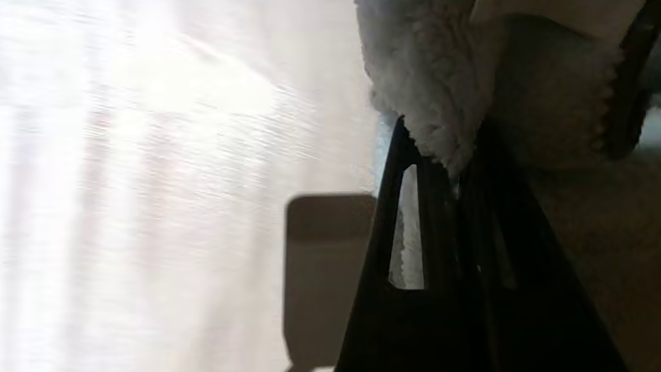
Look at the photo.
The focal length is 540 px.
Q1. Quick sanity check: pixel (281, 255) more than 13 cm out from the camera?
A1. yes

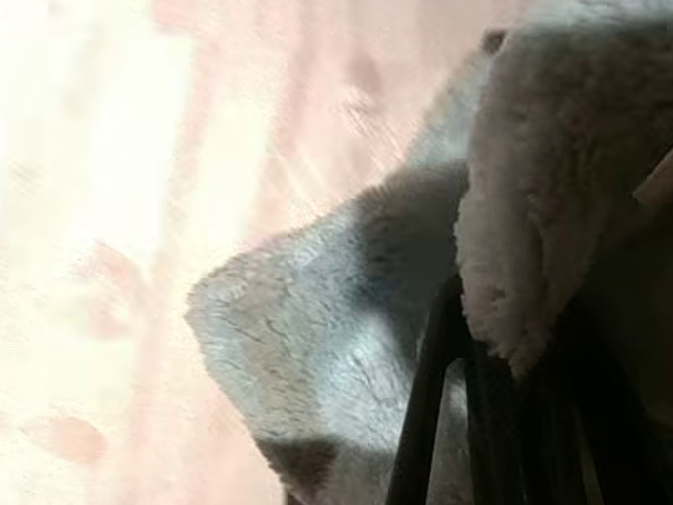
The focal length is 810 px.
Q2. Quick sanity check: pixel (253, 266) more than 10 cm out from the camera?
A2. yes

